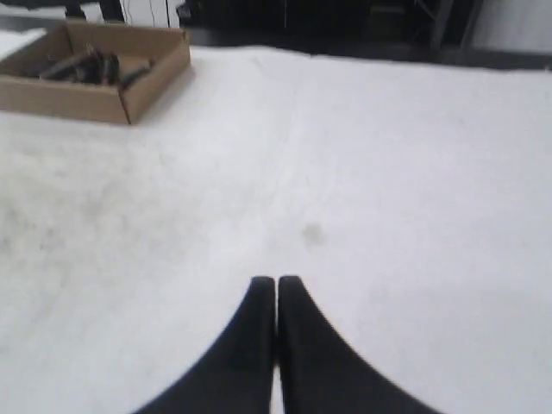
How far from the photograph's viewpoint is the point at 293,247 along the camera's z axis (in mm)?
284

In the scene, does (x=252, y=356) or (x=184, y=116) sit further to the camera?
(x=184, y=116)

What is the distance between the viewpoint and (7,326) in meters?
0.240

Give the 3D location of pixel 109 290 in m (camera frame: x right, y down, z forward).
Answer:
(-0.102, 0.063, 0.258)

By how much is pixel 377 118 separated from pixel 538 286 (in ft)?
0.667

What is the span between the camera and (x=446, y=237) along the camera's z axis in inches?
11.49

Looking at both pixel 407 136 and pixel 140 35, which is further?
pixel 140 35

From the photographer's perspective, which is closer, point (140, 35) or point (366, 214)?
point (366, 214)

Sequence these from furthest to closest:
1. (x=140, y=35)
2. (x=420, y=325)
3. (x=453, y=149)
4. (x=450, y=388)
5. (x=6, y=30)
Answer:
(x=6, y=30) > (x=140, y=35) > (x=453, y=149) > (x=420, y=325) > (x=450, y=388)

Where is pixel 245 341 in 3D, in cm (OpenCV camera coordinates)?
(-0.6, 3.0, 8.1)

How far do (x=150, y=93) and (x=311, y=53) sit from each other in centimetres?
21.1

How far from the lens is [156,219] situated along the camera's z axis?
30.4cm

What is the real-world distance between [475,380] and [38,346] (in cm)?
23.3

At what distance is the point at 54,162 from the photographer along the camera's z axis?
0.352 meters

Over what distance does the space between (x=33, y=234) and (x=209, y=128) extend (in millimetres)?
170

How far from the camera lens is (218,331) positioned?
23.8cm

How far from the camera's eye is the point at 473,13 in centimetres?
124.9

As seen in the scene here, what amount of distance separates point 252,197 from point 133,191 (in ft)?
0.302

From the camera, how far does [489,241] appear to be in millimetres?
290

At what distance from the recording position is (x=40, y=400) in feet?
0.690

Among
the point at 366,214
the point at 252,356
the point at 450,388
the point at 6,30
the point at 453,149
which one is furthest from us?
the point at 6,30

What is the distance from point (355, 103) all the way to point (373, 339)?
10.21 inches

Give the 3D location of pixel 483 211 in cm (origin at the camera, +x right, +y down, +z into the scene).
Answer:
(15.2, 1.8, 31.2)
